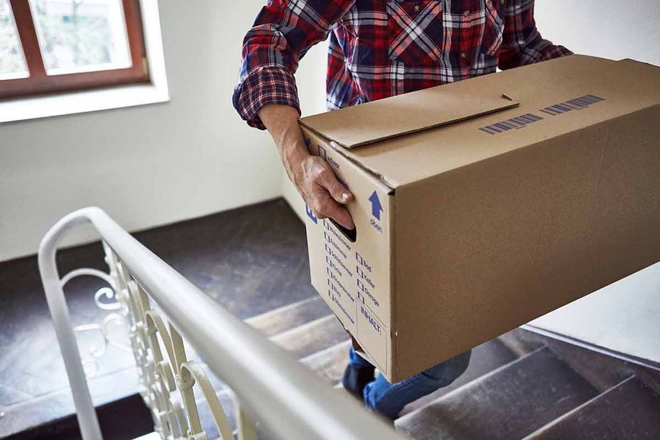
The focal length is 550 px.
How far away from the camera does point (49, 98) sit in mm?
2537

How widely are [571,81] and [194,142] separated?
7.07ft

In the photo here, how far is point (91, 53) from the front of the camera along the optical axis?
2.60 m

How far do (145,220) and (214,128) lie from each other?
0.59 m

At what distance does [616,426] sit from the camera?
1.21 m

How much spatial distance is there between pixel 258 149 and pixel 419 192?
2.37m

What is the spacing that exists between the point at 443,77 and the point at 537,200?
37cm

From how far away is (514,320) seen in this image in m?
0.83

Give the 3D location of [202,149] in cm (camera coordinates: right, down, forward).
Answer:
(-64, -35, 278)

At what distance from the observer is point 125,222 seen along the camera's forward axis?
9.08ft

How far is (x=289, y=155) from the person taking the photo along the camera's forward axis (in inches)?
31.4

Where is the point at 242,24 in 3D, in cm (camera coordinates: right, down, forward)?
(-41, -91, 259)

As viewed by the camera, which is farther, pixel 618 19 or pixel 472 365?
pixel 472 365

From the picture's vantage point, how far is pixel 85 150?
2.54 m

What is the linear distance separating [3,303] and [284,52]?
6.73 ft

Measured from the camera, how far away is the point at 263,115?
2.89 ft

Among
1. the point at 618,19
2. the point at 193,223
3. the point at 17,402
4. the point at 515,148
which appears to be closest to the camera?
the point at 515,148

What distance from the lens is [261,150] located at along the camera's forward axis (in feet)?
9.59

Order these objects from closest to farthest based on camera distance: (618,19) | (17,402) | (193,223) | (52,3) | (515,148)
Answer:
(515,148) → (618,19) → (17,402) → (52,3) → (193,223)

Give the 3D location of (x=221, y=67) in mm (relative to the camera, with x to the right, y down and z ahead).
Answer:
(-516, -721, 2627)

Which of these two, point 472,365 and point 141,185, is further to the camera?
point 141,185

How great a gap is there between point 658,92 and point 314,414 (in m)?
0.73

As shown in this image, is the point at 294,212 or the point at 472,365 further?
the point at 294,212
